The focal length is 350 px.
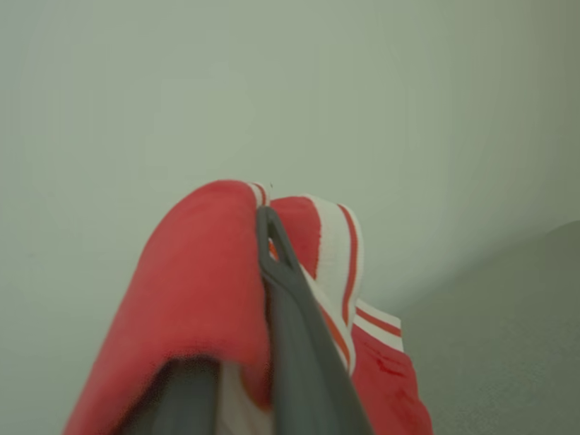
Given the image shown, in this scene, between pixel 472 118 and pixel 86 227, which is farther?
pixel 472 118

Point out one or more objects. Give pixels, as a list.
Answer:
- clothing (193, 272)

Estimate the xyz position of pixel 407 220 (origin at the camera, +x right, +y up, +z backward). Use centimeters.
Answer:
(20.5, -0.5, -66.7)

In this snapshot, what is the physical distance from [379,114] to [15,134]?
47.4 centimetres

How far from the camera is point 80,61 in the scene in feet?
1.076

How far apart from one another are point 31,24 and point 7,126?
105 mm

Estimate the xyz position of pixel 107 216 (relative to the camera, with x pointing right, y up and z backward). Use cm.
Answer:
(-22.0, 0.1, -39.6)

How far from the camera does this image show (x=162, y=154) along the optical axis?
0.404 m

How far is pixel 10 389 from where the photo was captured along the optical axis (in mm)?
406

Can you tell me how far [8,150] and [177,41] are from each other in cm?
21.9

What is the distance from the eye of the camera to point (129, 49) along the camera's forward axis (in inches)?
13.68

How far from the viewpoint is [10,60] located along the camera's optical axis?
296 mm

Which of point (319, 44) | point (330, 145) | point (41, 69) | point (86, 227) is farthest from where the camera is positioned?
point (330, 145)

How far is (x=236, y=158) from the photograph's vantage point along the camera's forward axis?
0.453m

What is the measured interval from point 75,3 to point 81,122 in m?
0.118

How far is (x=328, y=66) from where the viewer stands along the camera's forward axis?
1.547 ft

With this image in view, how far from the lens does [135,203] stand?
40.8 cm

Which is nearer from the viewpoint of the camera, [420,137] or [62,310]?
[62,310]
